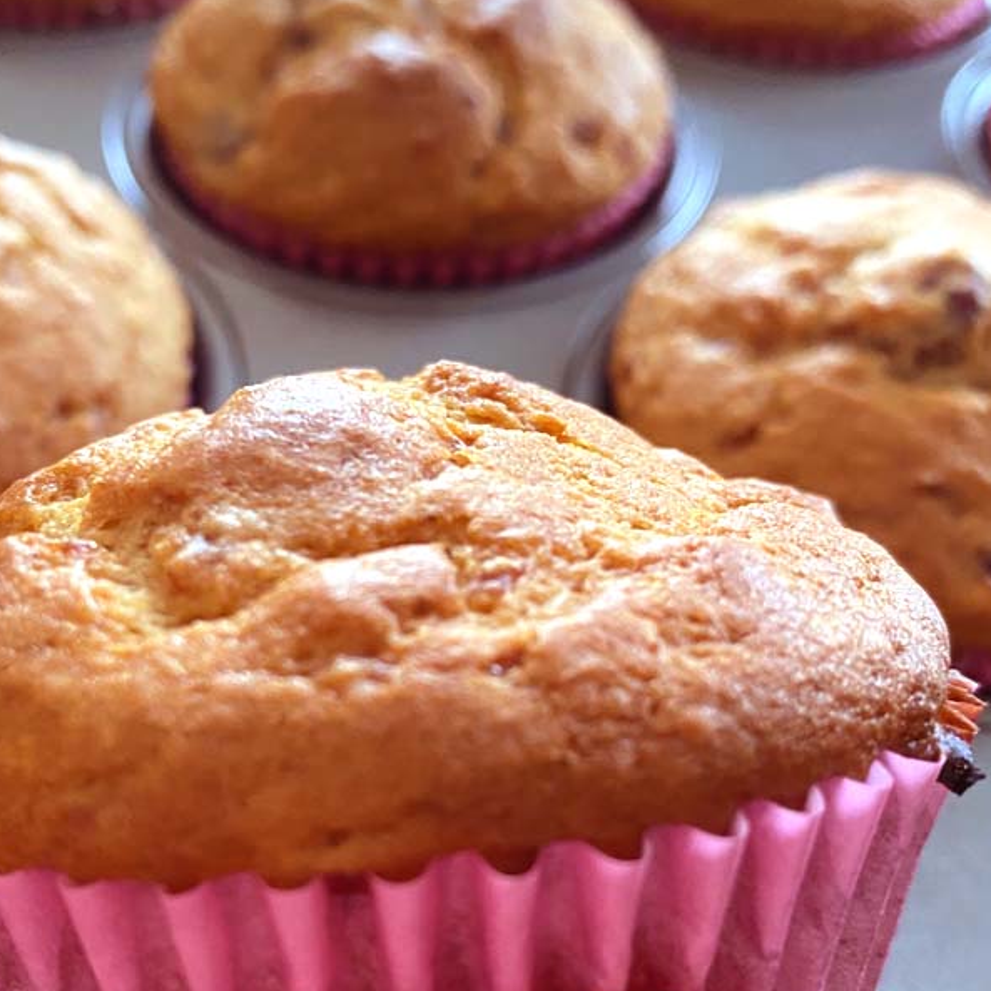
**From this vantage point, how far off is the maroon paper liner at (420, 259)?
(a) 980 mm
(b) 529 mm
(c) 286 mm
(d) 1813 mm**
c

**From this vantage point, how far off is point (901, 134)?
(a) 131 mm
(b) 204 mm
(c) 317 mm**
c

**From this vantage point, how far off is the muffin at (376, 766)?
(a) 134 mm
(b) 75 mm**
a

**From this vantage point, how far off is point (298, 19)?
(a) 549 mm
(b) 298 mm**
b

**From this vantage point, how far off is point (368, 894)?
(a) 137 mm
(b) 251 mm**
a

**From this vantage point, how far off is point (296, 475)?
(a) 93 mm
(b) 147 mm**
b

